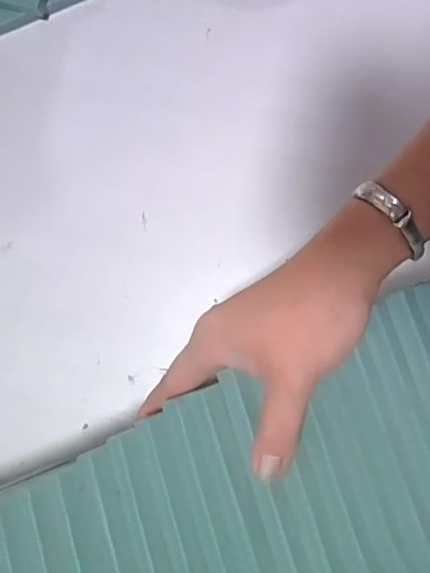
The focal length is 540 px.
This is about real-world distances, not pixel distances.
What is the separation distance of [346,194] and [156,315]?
0.174m

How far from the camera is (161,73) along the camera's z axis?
42.5 cm

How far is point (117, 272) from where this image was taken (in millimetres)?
408

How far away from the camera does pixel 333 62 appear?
1.398 feet

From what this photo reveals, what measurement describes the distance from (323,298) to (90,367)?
21.8 centimetres

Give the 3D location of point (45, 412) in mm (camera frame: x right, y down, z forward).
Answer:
(-120, 87, 409)

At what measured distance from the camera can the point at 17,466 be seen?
0.402 meters

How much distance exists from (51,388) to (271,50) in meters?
0.314

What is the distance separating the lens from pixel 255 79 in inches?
16.58

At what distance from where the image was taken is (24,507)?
11.04 inches

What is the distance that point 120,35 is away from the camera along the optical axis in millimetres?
430

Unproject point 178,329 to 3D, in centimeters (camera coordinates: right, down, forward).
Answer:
(-2.5, 2.8, 40.1)

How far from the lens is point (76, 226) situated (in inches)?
16.23

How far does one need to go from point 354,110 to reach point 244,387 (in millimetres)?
263

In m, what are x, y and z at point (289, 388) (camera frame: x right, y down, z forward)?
(0.036, 0.045, 0.253)

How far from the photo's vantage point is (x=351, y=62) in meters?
0.428
